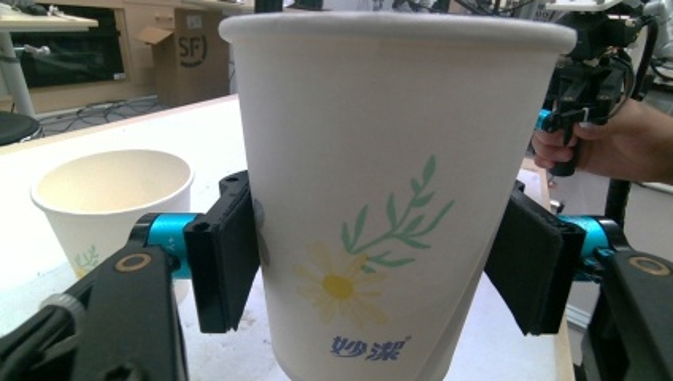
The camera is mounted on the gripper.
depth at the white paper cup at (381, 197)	2.4 in
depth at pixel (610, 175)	12.8 in
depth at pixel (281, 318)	3.4 in
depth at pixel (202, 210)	11.8 in
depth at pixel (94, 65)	91.8 in
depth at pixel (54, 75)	85.3 in
